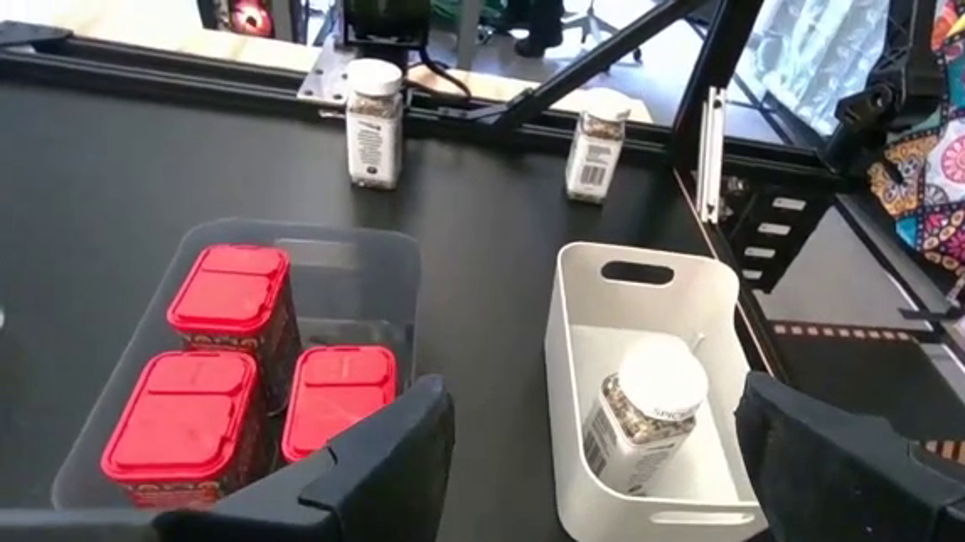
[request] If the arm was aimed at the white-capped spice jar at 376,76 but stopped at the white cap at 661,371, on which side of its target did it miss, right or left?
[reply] right
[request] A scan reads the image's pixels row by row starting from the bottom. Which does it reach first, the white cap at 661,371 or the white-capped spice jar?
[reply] the white cap
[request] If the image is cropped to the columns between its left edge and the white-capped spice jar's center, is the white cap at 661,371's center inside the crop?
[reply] no
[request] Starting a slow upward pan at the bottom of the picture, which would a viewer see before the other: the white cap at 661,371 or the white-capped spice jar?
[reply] the white cap
